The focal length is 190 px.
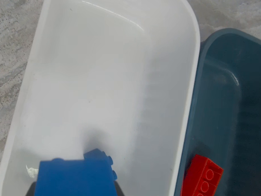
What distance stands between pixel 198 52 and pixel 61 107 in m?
0.156

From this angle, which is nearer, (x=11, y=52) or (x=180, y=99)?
(x=11, y=52)

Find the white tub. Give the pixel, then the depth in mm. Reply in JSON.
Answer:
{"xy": [99, 26], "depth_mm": 229}

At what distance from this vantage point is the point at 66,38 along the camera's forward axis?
20.8cm

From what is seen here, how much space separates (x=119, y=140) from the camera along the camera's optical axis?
250 millimetres

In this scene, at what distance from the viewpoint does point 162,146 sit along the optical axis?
225 millimetres

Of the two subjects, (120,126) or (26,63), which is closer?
(26,63)

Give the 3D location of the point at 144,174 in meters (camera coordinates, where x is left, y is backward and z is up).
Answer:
(-0.012, -0.235, -0.080)

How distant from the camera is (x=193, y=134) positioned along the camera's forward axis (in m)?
0.315

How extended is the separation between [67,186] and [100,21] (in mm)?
199

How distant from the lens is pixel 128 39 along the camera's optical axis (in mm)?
249

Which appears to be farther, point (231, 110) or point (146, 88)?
point (231, 110)

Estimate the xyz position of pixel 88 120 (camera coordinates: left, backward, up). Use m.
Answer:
(0.051, -0.227, -0.025)

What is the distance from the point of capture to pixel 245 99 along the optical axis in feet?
1.142

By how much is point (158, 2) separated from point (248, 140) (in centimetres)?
23.2

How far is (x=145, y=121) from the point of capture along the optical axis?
9.96 inches

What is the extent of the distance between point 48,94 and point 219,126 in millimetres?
260

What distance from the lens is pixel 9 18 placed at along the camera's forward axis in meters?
0.176
